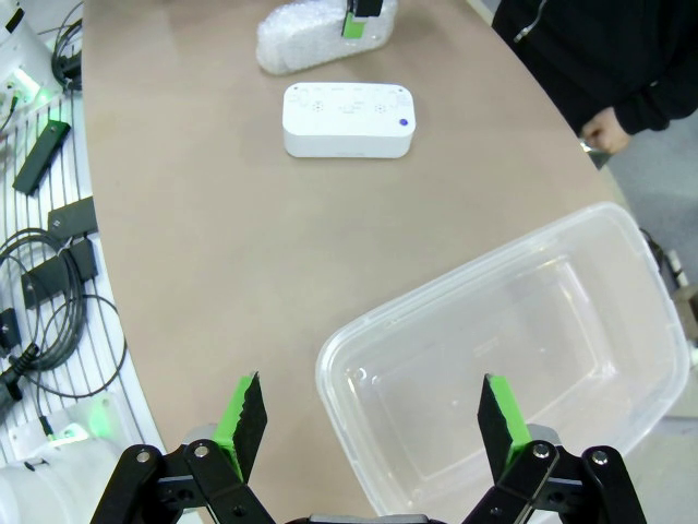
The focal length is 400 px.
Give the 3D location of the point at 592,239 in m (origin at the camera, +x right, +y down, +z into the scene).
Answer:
(0.248, -0.031, 0.353)

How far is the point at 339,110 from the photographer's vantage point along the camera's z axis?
0.383m

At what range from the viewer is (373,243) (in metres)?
0.398

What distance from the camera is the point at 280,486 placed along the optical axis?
332 mm

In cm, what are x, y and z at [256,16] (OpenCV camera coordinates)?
(-13.3, -36.2, 47.8)

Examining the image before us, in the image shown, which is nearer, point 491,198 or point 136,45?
point 491,198

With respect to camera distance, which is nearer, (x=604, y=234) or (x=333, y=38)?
(x=604, y=234)

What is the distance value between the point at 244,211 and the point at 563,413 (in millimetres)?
400

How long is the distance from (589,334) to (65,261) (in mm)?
710

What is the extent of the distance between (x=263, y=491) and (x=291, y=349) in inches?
5.58

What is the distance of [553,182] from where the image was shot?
1.421 ft

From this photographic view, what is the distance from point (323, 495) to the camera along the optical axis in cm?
33.2

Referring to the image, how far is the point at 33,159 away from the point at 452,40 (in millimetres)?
735

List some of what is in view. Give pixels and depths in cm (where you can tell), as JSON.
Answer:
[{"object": "clear tub", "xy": [470, 280]}, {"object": "white clock", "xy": [346, 120], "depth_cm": 38.0}]

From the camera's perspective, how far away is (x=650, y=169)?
159.2cm

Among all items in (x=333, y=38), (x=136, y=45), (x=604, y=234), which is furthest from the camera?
(x=136, y=45)

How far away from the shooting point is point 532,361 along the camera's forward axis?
1.236 ft

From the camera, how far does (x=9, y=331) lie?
463mm
